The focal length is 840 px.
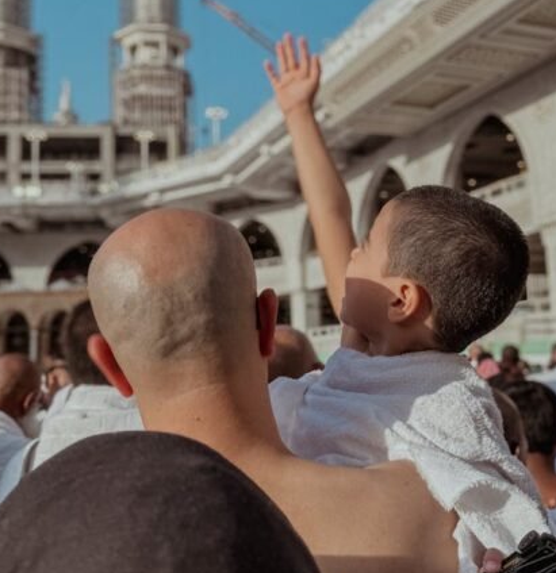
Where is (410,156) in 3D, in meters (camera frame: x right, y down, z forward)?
(3.73, -3.68, 23.49)

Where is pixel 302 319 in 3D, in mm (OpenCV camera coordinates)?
(862, 1158, 29533)

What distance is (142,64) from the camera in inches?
2359

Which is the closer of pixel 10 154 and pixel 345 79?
pixel 345 79

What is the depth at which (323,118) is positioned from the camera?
21721 millimetres

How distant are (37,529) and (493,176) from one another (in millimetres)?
29223

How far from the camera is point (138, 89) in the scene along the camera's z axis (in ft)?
193

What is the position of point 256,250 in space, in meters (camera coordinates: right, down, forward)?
(-1.08, -1.81, 42.45)

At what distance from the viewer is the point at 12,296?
3364 centimetres

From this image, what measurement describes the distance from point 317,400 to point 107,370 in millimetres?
358

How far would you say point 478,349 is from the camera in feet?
28.4

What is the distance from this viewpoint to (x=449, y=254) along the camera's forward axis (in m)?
1.48

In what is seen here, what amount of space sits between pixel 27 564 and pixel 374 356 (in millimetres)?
913

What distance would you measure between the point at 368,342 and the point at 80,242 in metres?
36.8

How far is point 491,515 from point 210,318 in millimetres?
519

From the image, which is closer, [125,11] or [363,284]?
[363,284]

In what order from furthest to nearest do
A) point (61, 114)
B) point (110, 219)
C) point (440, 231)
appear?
1. point (61, 114)
2. point (110, 219)
3. point (440, 231)

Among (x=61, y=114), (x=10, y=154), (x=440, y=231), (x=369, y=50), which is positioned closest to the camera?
(x=440, y=231)

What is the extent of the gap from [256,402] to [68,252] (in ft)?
135

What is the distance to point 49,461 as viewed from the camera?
74 centimetres

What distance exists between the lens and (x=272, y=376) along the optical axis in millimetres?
2532

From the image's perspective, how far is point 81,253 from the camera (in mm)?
42269

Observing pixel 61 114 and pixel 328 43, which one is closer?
pixel 328 43
